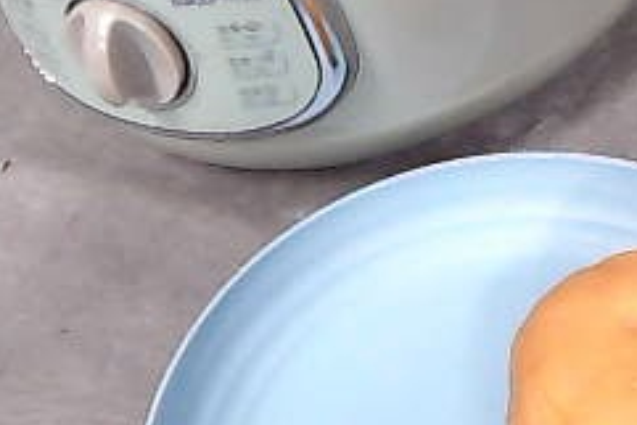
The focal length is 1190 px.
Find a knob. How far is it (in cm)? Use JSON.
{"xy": [130, 56], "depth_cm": 34.6}
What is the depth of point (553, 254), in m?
0.358
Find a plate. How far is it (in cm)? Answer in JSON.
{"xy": [326, 415], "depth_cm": 35.9}
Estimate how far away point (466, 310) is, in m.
0.361
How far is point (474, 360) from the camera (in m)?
0.352
